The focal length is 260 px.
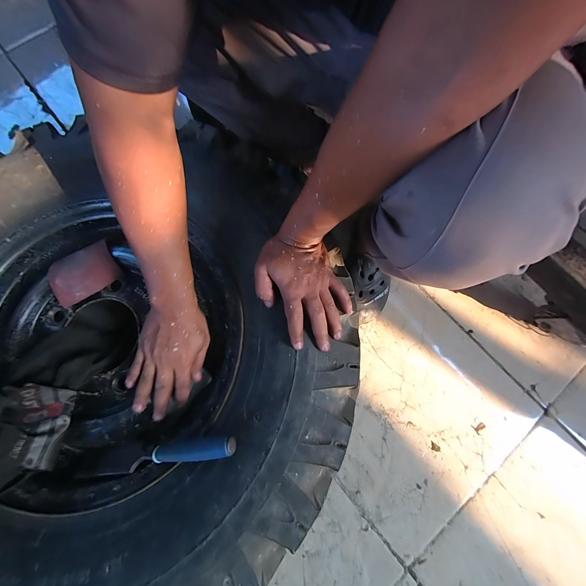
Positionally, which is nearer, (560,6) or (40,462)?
(560,6)

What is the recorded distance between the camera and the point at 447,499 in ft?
1.573

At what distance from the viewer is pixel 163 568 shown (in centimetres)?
28.1

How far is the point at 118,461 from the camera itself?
0.345 m

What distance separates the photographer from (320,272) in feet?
1.132

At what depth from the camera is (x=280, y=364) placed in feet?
1.103

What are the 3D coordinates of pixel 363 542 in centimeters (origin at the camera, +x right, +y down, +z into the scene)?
(12.8, 45.3, 46.4)

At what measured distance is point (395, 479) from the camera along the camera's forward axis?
19.21 inches

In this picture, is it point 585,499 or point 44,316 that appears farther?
point 585,499

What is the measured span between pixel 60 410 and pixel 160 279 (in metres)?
0.237

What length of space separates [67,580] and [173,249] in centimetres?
38.5

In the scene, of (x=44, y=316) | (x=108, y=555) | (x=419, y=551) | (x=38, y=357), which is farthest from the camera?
(x=419, y=551)

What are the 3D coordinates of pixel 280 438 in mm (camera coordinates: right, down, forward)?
(-15, 178, 314)

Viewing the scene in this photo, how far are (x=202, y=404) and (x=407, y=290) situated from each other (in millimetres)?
475

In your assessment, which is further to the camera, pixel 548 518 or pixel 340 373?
pixel 548 518

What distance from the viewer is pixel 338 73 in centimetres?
32.2

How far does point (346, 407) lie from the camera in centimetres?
35.9

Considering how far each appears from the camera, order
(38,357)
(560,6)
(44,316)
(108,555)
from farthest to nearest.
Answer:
(44,316)
(38,357)
(108,555)
(560,6)

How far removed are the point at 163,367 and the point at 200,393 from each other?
0.081 m

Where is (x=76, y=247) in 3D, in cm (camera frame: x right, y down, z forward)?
(-38.7, -8.2, 45.7)

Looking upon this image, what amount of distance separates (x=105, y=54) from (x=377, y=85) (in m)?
0.205

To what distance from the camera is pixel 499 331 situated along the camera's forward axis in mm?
554

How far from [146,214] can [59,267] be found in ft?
0.827
